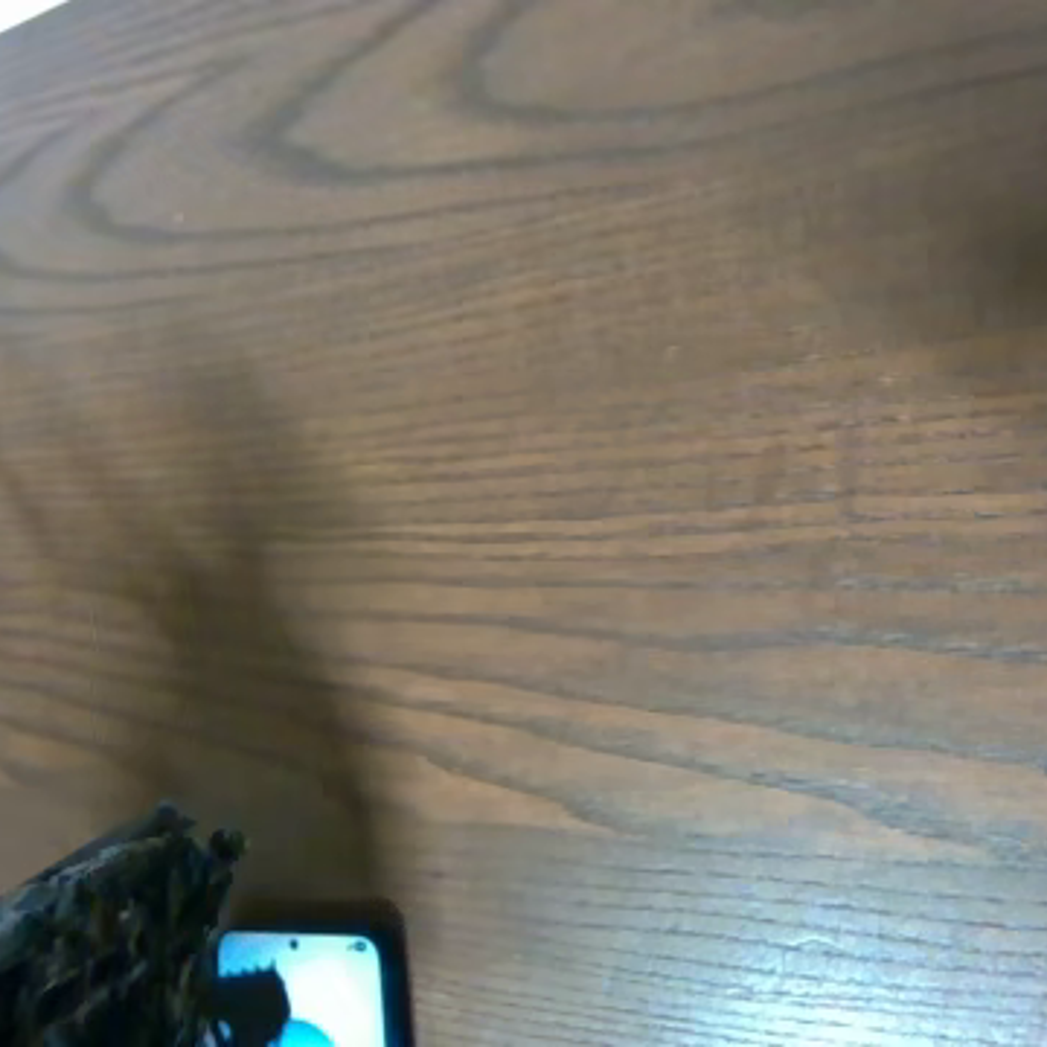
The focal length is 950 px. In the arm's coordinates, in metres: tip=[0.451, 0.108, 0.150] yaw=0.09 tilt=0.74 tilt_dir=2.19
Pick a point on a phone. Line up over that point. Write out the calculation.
Phone: pixel (309, 964)
Spot straight below the gripper: (906, 771)
Offset right in the image ≈ -0.187 m
Offset up in the image ≈ -0.066 m
Image right, in the arm's axes = (cos(yaw), sin(yaw)) = (cos(0.09), sin(0.09)) = (0.996, 0.090)
Image up, in the arm's axes = (-sin(yaw), cos(yaw)) = (-0.090, 0.996)
Move = offset right · image right + offset up · image up = -0.187 · (0.996, 0.090) + (-0.066) · (-0.090, 0.996) = (-0.180, -0.083) m
Goal = tip + move = (0.451, 0.108) + (-0.180, -0.083) = (0.271, 0.025) m
Distance to move = √((-0.180)² + (-0.083)²) = 0.198 m
Lined up already (within 0.02 m)? 0.198 ≥ 0.02, so no
